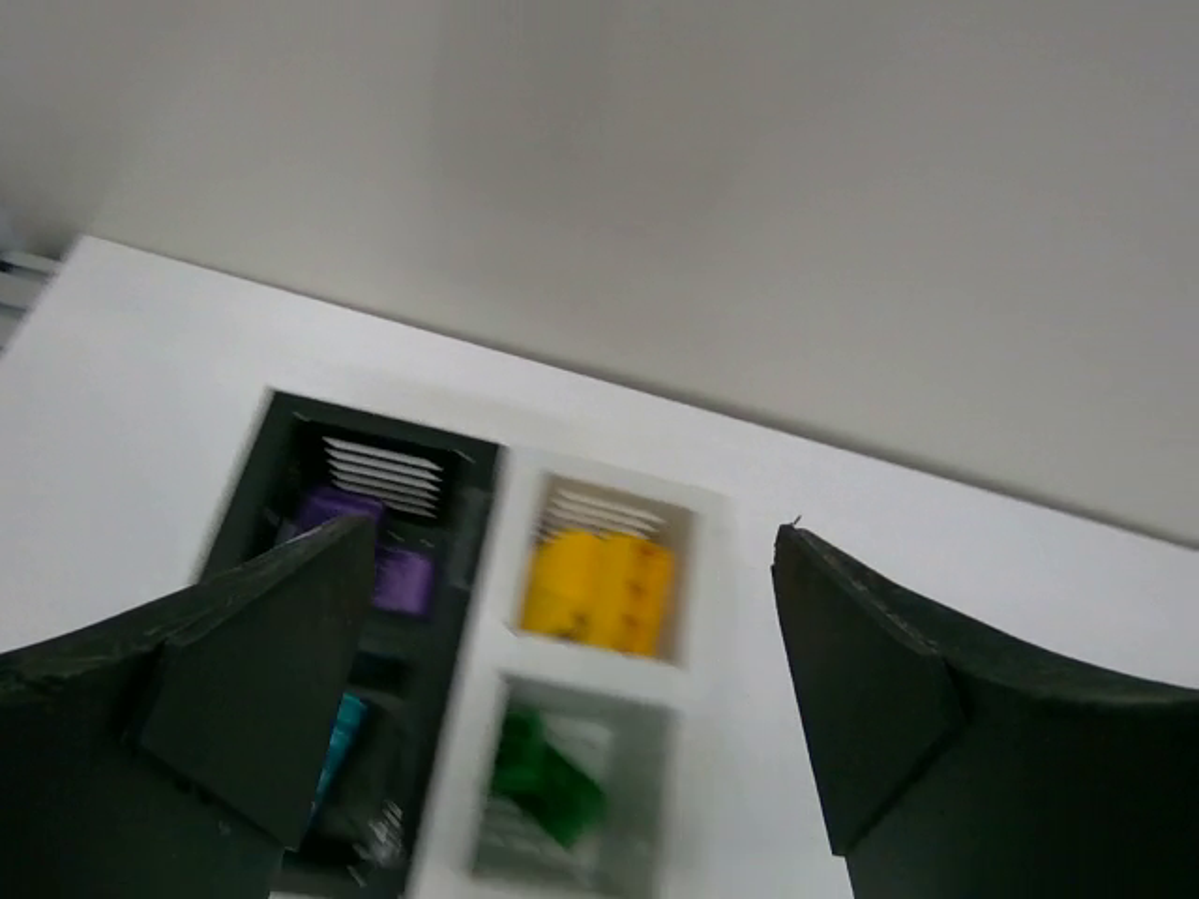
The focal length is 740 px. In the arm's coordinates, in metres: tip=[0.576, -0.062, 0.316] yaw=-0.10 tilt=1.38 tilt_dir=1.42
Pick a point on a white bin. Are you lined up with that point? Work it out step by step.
White bin: at (703, 515)
Spot straight below the gripper: (474, 685)
Error right in the picture ≈ 0.099 m
Error up in the picture ≈ 0.082 m
Picture right, in the arm's axes = (cos(yaw), sin(yaw)) = (cos(-0.10), sin(-0.10)) = (0.995, -0.100)
Picture up, in the arm's axes = (-sin(yaw), cos(yaw)) = (0.100, 0.995)
Move = error right * picture right + error up * picture up = 0.099 * (0.995, -0.100) + 0.082 * (0.100, 0.995) = (0.107, 0.072) m
Goal = tip + move = (0.576, -0.062) + (0.107, 0.072) = (0.683, 0.010) m
Distance to move = sqrt(0.107^2 + 0.072^2) = 0.129 m
Lined up (within 0.02 m)? 0.129 >= 0.02, so no
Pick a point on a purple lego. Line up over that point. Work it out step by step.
Purple lego: at (403, 583)
Spot straight below the gripper: (474, 685)
Error right in the picture ≈ -0.033 m
Error up in the picture ≈ 0.066 m
Picture right, in the arm's axes = (cos(yaw), sin(yaw)) = (cos(-0.10), sin(-0.10)) = (0.995, -0.100)
Picture up, in the arm's axes = (-sin(yaw), cos(yaw)) = (0.100, 0.995)
Move = error right * picture right + error up * picture up = -0.033 * (0.995, -0.100) + 0.066 * (0.100, 0.995) = (-0.026, 0.069) m
Goal = tip + move = (0.576, -0.062) + (-0.026, 0.069) = (0.550, 0.007) m
Distance to move = sqrt((-0.026)^2 + 0.069^2) = 0.074 m
Lined up already (within 0.02 m)? 0.074 >= 0.02, so no
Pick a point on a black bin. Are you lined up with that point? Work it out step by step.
Black bin: at (263, 506)
Spot straight below the gripper: (474, 685)
Error right in the picture ≈ -0.092 m
Error up in the picture ≈ 0.066 m
Picture right, in the arm's axes = (cos(yaw), sin(yaw)) = (cos(-0.10), sin(-0.10)) = (0.995, -0.100)
Picture up, in the arm's axes = (-sin(yaw), cos(yaw)) = (0.100, 0.995)
Move = error right * picture right + error up * picture up = -0.092 * (0.995, -0.100) + 0.066 * (0.100, 0.995) = (-0.085, 0.075) m
Goal = tip + move = (0.576, -0.062) + (-0.085, 0.075) = (0.491, 0.013) m
Distance to move = sqrt((-0.085)^2 + 0.075^2) = 0.113 m
Lined up (within 0.02 m)? 0.113 >= 0.02, so no
